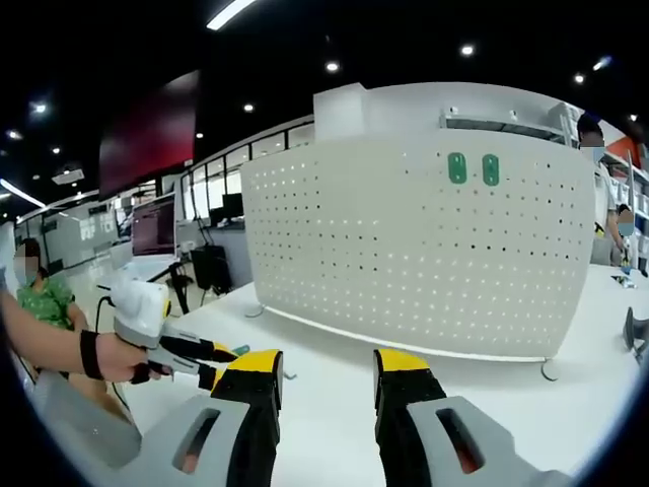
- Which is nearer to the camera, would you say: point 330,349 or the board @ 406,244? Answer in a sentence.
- Comparing point 330,349 and the board @ 406,244, the smaller distance from the camera belongs to the board @ 406,244.
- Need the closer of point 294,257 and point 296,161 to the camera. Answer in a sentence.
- Between point 296,161 and point 294,257, the nearer to the camera turns out to be point 296,161.
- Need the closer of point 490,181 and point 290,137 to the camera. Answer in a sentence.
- Of point 490,181 and point 290,137, the shallower in depth is point 490,181.
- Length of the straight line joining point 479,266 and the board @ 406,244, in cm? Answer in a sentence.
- Taking depth into account, point 479,266 and the board @ 406,244 are 12.1 cm apart.
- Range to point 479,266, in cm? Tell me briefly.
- Point 479,266 has a depth from the camera of 25.8 cm.
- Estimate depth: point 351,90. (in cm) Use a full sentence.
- The distance from the camera to point 351,90 comes out to 224.8 cm.
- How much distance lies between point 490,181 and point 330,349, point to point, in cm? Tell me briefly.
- The straight-line distance between point 490,181 and point 330,349 is 39.1 cm.
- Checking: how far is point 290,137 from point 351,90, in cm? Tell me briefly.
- The estimated distance from point 351,90 to point 290,137 is 175.9 cm.
